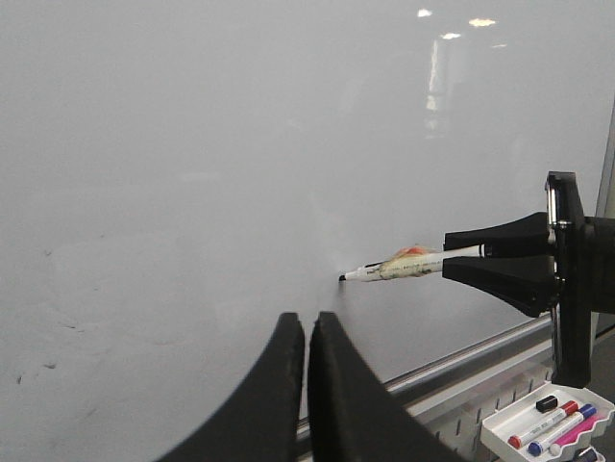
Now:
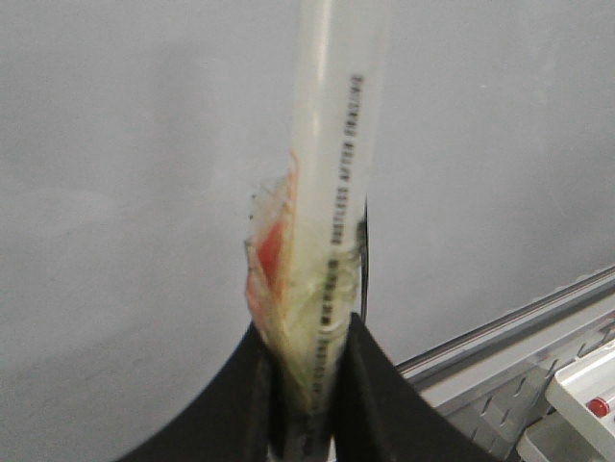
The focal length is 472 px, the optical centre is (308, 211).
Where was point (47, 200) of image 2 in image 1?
[239, 295]
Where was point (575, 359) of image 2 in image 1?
[495, 411]
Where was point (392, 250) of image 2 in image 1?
[357, 319]
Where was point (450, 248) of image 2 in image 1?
[385, 319]
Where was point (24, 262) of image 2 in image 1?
[229, 318]
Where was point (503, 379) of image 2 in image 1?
[439, 414]
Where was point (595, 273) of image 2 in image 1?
[481, 341]
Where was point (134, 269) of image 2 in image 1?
[260, 323]
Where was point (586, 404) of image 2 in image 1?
[508, 441]
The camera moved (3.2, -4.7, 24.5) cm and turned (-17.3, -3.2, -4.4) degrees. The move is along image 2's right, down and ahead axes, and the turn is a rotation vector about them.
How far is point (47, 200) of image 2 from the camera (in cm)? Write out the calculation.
In image 1: (239, 295)
Lens distortion: small
Corrected for the turn = (239, 295) rotated by (17.3, 3.2, 4.4) degrees = (266, 147)
Disparity in x = 266 − 47 = 219 px
Pixels from centre = 266 − 308 = -42 px
Depth = (focal length × move right − pixels from centre × move ahead) / disparity = (472 × 3.2 − (-42) × 24.5) / 219 = (1510.4 − (-1029)) / 219 = 2539.4 / 219 = 11.6 cm
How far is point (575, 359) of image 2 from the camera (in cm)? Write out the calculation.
In image 1: (495, 411)
Lens distortion: small
Corrected for the turn = (495, 411) rotated by (17.3, 3.2, 4.4) degrees = (500, 274)
Disparity in y = 274 − 359 = -85 px
Pixels from centre = 274 − 211 = 63 px
Depth = (focal length × move down − pixels from centre × move ahead) / disparity = (472 × (-4.7) − 63 × 24.5) / (-85) = (-2218.4 − 1543.5) / (-85) = -3761.9 / (-85) = 44.3 cm
